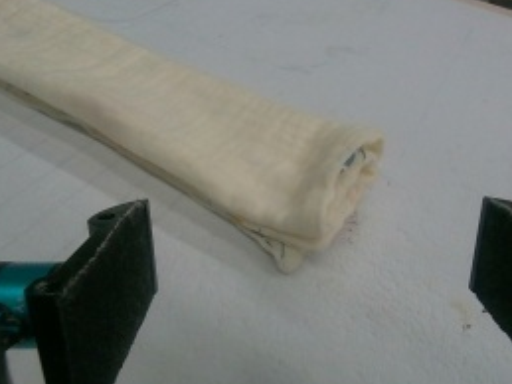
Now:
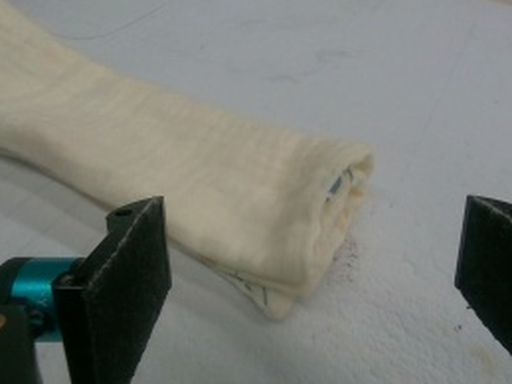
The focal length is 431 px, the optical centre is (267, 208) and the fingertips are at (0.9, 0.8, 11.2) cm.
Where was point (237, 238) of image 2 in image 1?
[263, 199]
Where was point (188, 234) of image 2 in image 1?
[221, 192]
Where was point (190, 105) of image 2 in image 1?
[224, 87]
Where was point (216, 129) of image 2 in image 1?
[247, 109]
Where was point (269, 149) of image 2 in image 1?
[293, 129]
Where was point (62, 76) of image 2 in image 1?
[113, 55]
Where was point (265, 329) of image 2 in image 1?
[277, 280]
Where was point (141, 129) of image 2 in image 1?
[181, 103]
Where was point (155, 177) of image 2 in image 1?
[192, 143]
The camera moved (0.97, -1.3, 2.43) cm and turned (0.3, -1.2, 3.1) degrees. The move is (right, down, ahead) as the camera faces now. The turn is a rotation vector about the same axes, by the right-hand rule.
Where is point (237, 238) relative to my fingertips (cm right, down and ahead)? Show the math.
Same point in image 1: (263, 199)
Lens distortion: small
With the camera's turn undone = (263, 199) rotated by (-0.3, 1.2, -3.1) degrees = (272, 201)
Shift in y = 201 − 238 = -37 px
Pixels from centre = 201 − 208 = -7 px
Depth = (focal length × move down − pixels from centre × move ahead) / shift = (431 × (-1.3) − (-7) × 2.43) / (-37) = (-560.3 − (-17.01)) / (-37) = -543.29 / (-37) = 14.7 cm
Right of the camera = (x − centre x) × depth / focal length = (237 − 267) × 14.7 / 431 = -1.0 cm
Down from the camera = (y − centre y) × depth / focal length = (238 − 208) × 14.7 / 431 = 1.0 cm
From the fingertips = (right, down, depth) − fingertips = (-1.0, 1.0, 14.7) − (0.9, 0.8, 11.2) = (-1.9, 0.2, 3.5) cm
Between the fingers? no
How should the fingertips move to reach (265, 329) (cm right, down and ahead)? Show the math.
Same point in image 1: (277, 280)
Lens distortion: small
With the camera's turn undone = (277, 280) rotated by (-0.3, 1.2, -3.1) degrees = (290, 281)
Shift in y = 281 − 329 = -48 px
Pixels from centre = 281 − 208 = 73 px
Depth = (focal length × move down − pixels from centre × move ahead) / shift = (431 × (-1.3) − 73 × 2.43) / (-48) = (-560.3 − 177.39) / (-48) = -737.69 / (-48) = 15.4 cm
Right of the camera = (x − centre x) × depth / focal length = (265 − 267) × 15.4 / 431 = -0.1 cm
Down from the camera = (y − centre y) × depth / focal length = (329 − 208) × 15.4 / 431 = 4.3 cm
From the fingertips = (right, down, depth) − fingertips = (-0.1, 4.3, 15.4) − (0.9, 0.8, 11.2) = (-1.0, 3.5, 4.2) cm
Between the fingers? no
